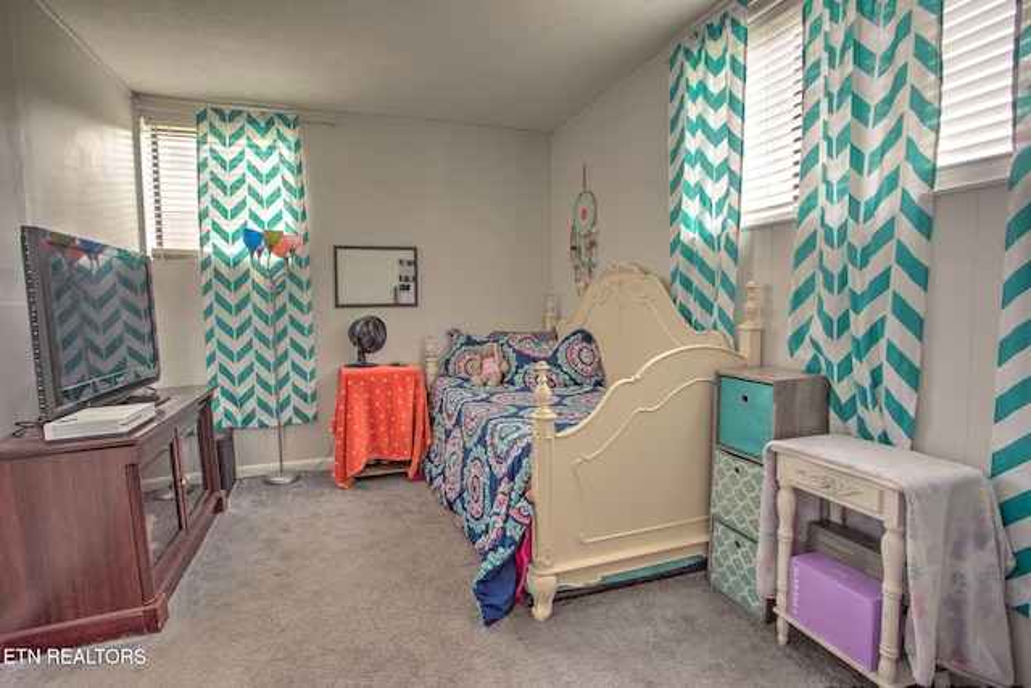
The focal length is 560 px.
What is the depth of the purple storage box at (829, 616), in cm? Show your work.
Edge pixels: (792, 557), (875, 671)
Physical size ≈ 42.6 cm
Apparent size = √((875 − 792)² + (671 − 557)²) = 141 px
Distance from the camera = focal length × physical size / apparent size = 560 × 42.6 / 141 = 169.2 cm
